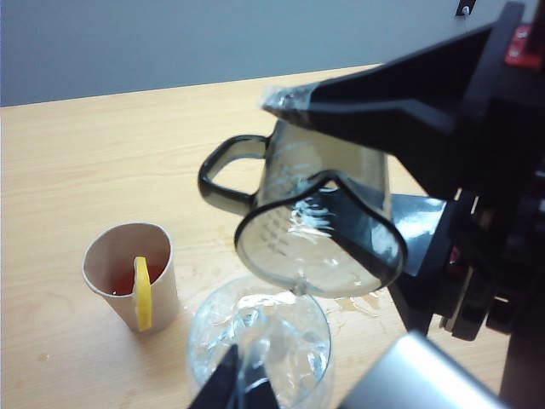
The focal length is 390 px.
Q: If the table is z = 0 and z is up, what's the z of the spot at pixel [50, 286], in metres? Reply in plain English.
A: Its height is 0.000 metres.
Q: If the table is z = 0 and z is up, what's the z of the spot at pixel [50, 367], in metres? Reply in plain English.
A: It's 0.000 metres up.
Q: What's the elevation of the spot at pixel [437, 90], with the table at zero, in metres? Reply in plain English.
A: Its height is 0.302 metres.
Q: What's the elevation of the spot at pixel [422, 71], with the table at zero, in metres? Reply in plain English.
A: Its height is 0.306 metres.
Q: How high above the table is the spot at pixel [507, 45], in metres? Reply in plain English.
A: Its height is 0.325 metres.
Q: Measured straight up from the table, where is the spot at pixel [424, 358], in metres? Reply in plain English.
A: It's 0.301 metres up.
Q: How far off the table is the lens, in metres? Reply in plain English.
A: It's 0.367 metres up.
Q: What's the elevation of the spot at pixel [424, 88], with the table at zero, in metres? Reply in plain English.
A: Its height is 0.302 metres.
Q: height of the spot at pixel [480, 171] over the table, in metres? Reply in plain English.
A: Its height is 0.301 metres.
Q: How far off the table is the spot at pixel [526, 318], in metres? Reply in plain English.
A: It's 0.261 metres up.
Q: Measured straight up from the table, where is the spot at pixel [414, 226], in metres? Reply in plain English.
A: Its height is 0.236 metres.
